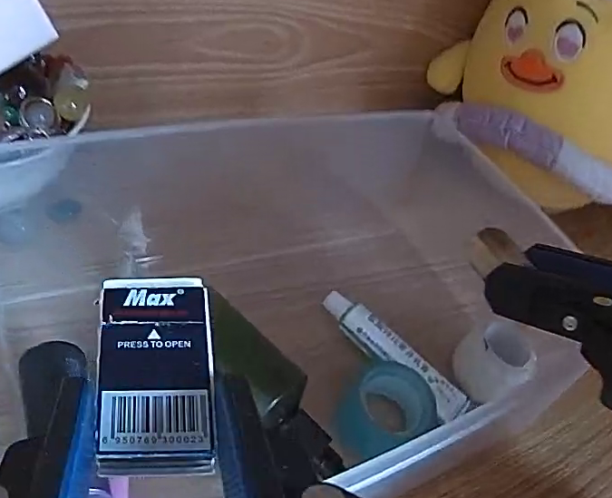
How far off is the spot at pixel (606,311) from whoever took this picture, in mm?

I'd estimate 153 millimetres.

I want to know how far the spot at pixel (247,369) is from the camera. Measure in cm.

18.4 centimetres.

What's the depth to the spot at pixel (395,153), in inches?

Approximately 11.8 inches.

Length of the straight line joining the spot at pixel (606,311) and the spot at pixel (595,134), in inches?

About 8.7 inches apart.

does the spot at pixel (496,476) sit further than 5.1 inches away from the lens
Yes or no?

Yes

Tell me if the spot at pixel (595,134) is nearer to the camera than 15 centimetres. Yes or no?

No

